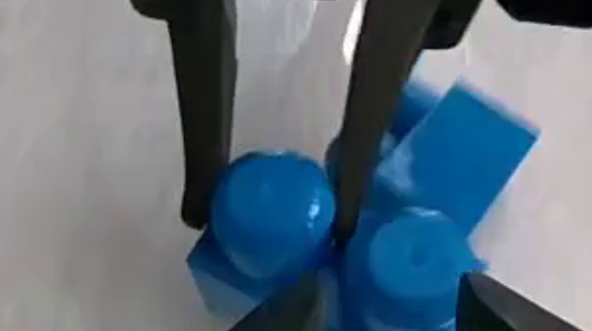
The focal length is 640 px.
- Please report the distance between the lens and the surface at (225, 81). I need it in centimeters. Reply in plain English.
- Depth: 14.3 cm.
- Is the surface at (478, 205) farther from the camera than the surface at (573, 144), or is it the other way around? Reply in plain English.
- That's the surface at (573, 144).
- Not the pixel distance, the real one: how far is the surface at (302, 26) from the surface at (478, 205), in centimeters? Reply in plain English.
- About 13.5 cm apart.
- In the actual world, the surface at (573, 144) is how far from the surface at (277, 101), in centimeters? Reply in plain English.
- It comes to 13.5 cm.
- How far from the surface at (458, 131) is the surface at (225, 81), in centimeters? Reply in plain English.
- Roughly 11.8 cm in a straight line.
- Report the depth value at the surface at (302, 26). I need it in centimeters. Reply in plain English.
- Close to 30.7 cm.
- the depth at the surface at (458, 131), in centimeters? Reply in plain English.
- About 23.4 cm from the camera.
